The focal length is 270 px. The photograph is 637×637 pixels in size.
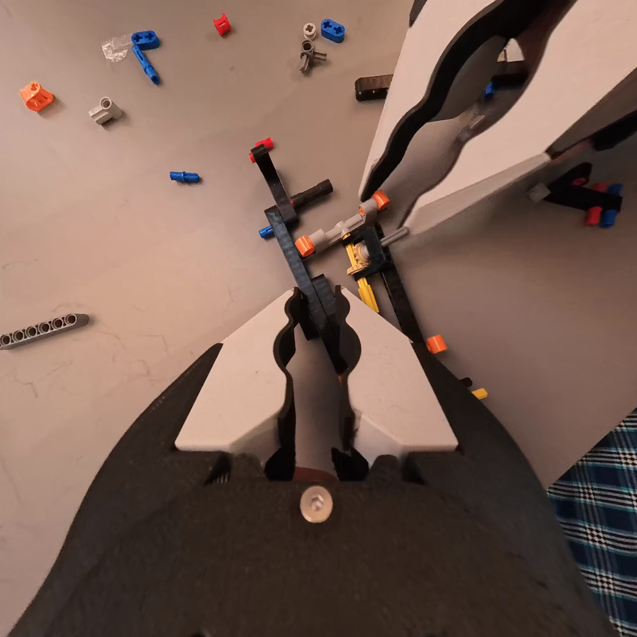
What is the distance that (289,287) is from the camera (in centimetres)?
15.9

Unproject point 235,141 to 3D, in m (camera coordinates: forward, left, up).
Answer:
(0.164, 0.051, 0.108)

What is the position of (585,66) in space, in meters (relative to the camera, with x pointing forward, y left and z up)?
(0.076, -0.076, 0.071)

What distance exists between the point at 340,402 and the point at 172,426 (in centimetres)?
10.3

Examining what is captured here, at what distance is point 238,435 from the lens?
0.065 metres

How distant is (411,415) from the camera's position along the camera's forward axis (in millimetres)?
69

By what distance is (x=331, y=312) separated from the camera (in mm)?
148

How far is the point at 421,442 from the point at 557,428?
142 mm

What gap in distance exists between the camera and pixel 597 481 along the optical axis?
152mm

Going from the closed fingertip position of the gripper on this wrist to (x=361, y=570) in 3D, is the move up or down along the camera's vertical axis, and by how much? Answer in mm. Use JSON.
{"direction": "down", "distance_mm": 55}

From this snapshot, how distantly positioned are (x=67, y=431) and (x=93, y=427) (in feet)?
0.052

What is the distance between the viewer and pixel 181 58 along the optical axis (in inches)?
6.57

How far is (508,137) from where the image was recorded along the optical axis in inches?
3.60

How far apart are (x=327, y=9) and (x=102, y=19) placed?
5.62 inches

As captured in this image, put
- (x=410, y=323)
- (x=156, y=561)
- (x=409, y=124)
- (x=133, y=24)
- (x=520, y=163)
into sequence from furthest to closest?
(x=133, y=24), (x=410, y=323), (x=409, y=124), (x=520, y=163), (x=156, y=561)

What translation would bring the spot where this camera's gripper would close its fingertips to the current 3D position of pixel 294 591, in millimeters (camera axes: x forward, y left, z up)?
(-112, 4, -56)

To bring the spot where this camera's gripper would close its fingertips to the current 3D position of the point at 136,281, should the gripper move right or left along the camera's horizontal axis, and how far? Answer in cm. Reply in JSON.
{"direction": "left", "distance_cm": 11.0}

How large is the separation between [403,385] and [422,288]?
0.305ft

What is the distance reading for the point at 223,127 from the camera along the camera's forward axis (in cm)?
16.4

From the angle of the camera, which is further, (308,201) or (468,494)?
(308,201)

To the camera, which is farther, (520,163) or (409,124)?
(409,124)

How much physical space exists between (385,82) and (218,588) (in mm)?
217

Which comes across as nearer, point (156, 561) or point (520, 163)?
point (156, 561)

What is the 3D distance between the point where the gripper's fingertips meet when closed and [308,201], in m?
0.053

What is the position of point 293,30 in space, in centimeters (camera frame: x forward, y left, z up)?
(16.5, 1.5, 17.8)

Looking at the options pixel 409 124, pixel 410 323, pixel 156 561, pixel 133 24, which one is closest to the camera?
pixel 156 561

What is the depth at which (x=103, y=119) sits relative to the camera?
0.535 ft
